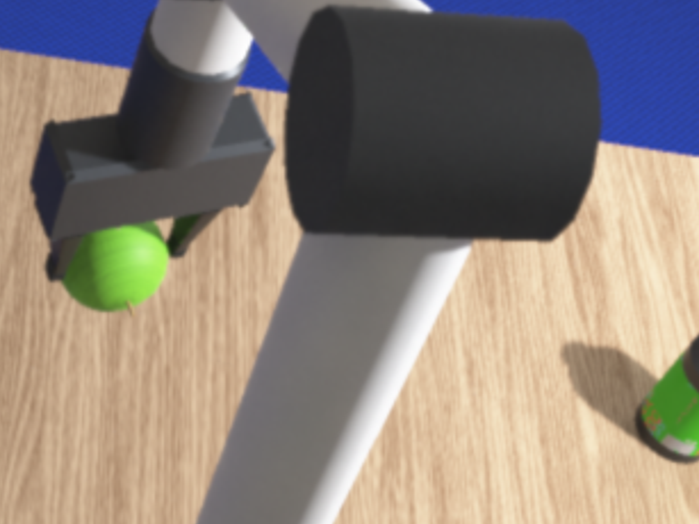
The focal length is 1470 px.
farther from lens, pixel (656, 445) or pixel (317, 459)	pixel (656, 445)
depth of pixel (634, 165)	154 centimeters
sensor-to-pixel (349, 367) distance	45 centimeters
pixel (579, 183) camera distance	39 centimeters
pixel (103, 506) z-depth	112 centimeters
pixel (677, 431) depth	128 centimeters
